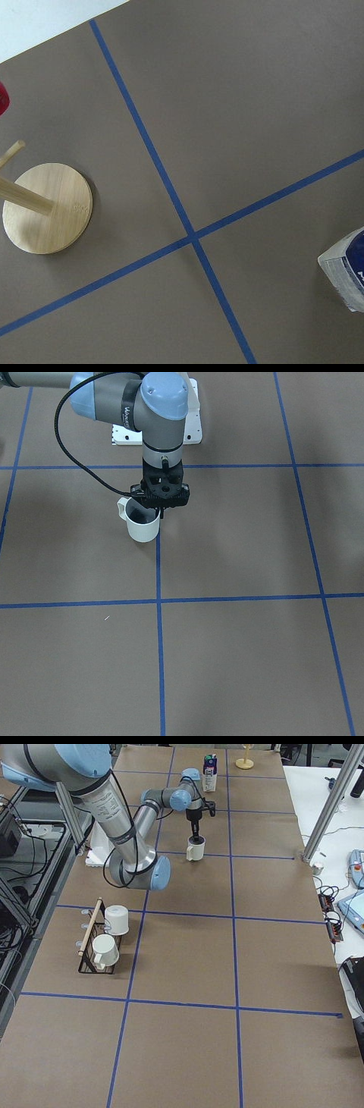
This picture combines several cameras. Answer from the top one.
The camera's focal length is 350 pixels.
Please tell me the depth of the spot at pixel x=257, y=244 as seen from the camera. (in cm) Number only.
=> 44.5
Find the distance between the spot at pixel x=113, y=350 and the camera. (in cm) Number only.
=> 43.4
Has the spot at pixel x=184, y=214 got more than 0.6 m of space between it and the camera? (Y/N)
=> N
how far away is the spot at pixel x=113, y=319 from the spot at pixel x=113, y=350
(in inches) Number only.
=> 1.4
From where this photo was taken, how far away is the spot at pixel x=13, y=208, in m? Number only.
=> 0.496
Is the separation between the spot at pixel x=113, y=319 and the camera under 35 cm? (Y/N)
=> N
